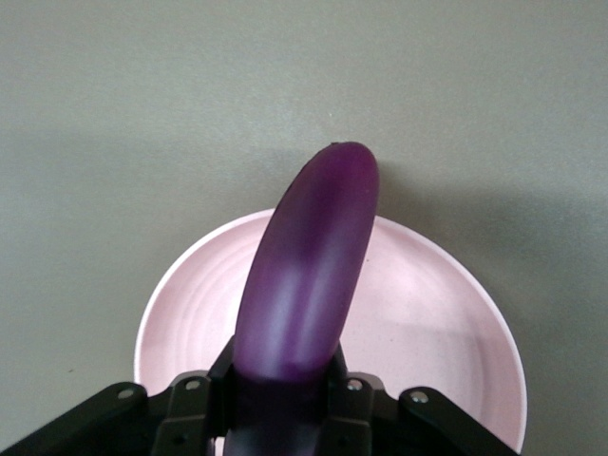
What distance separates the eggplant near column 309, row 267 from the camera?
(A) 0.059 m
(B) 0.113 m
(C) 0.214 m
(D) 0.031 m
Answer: (B)
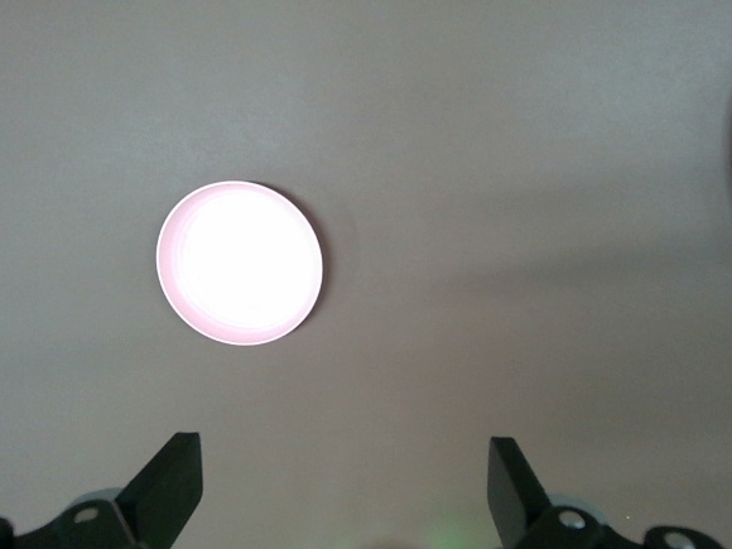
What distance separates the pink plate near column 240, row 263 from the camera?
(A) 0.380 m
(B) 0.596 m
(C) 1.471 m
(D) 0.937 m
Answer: (B)
